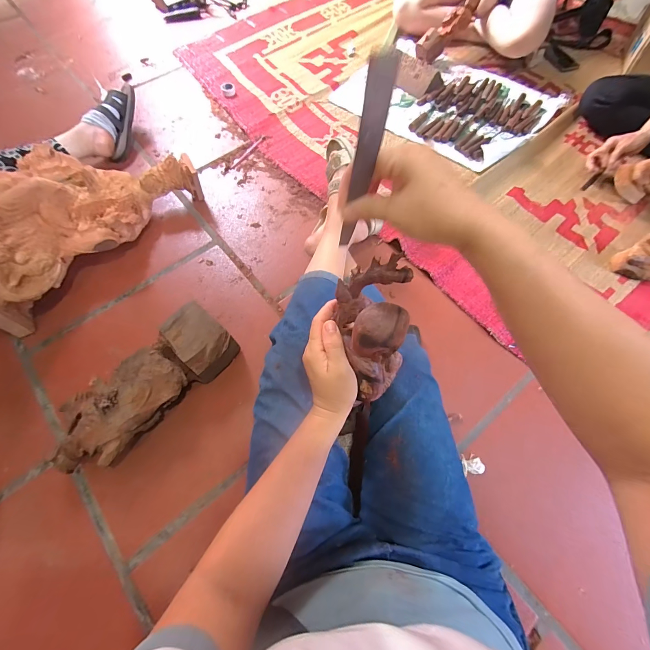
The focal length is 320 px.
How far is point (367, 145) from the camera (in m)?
0.26
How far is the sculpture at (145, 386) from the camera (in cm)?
64.7
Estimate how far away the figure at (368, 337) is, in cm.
34.4
